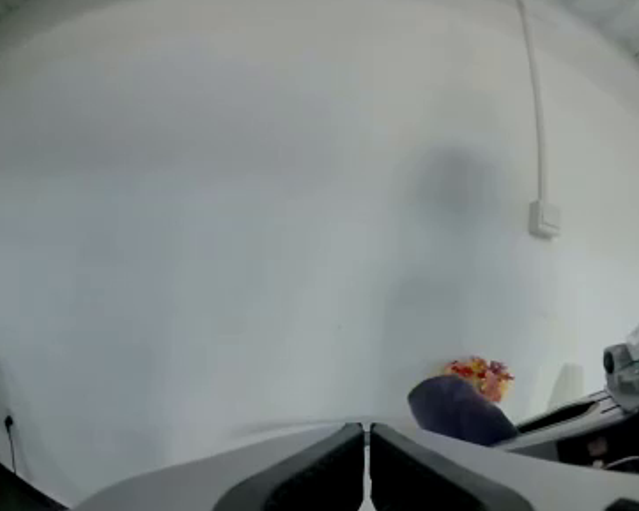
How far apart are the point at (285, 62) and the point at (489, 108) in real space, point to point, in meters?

Best guess: 0.580 m.

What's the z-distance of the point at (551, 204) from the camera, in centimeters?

The point at (551, 204) sits about 59.7 cm away.

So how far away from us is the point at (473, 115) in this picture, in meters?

0.638 m.

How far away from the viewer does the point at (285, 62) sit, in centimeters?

That's 67.8 cm.

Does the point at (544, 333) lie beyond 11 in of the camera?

yes

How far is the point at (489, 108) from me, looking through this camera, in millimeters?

Maybe 639 mm.

